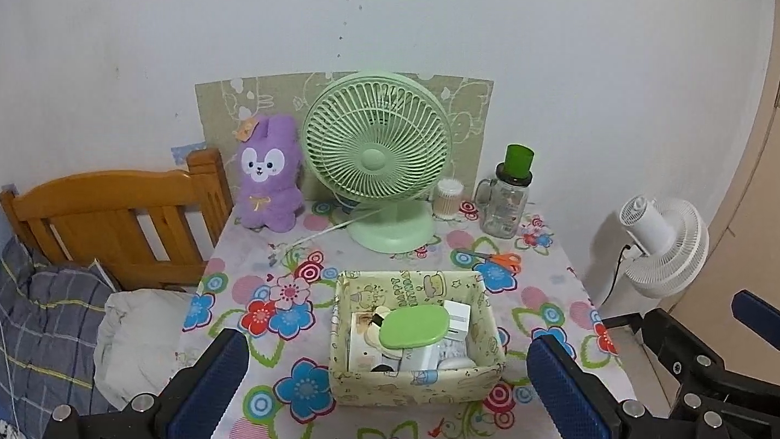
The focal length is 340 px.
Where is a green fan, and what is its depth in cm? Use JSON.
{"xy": [376, 133], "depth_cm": 42.6}
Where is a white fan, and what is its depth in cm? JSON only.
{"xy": [668, 232], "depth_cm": 64.4}
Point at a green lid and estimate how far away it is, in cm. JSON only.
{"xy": [519, 158], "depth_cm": 55.9}
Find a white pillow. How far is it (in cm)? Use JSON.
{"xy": [140, 328], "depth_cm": 50.5}
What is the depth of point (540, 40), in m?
0.537
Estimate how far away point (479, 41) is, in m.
0.544
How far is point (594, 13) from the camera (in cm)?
48.7
